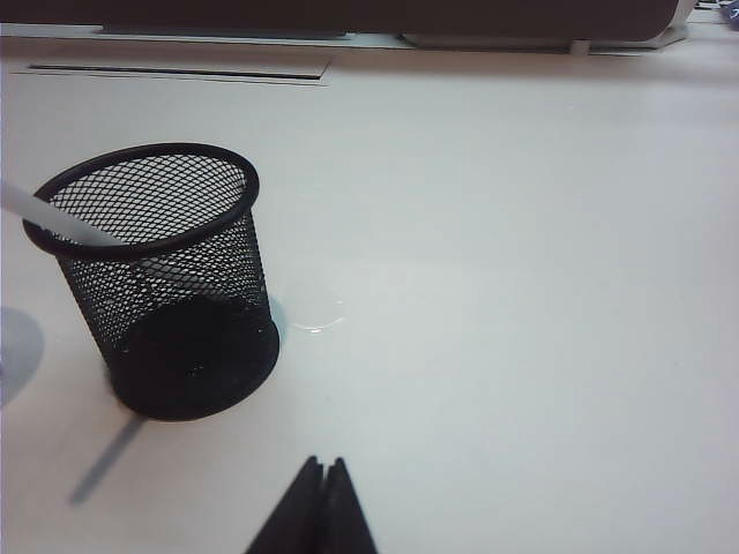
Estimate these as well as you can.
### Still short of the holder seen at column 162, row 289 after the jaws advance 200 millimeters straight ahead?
no

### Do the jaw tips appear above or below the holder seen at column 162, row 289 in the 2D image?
below

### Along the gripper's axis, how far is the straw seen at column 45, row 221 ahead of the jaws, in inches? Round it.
3 inches

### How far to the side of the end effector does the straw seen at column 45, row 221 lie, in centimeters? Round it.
10 centimeters left

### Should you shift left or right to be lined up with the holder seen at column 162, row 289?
left

